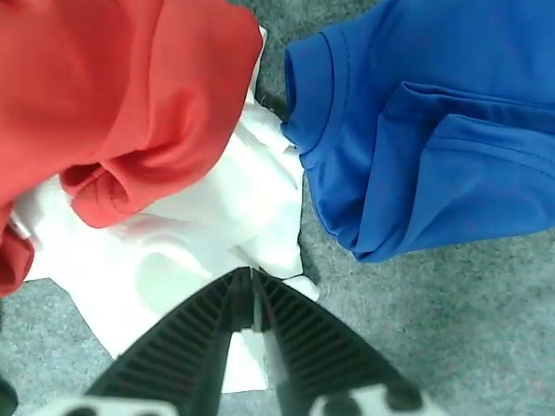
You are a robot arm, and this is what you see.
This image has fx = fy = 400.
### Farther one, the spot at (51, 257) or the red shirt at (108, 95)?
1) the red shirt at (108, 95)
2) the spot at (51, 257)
2

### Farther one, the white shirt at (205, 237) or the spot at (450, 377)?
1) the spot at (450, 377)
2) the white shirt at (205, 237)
1

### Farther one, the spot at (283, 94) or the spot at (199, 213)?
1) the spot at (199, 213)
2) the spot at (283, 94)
2

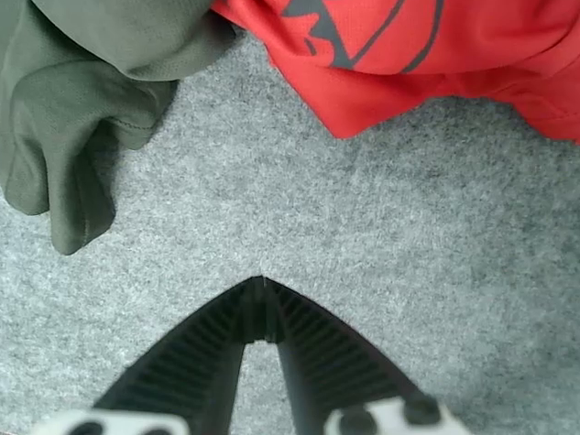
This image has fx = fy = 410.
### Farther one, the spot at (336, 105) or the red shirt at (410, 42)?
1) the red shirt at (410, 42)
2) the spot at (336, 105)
2

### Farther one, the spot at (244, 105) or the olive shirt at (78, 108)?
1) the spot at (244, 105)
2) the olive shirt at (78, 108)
1

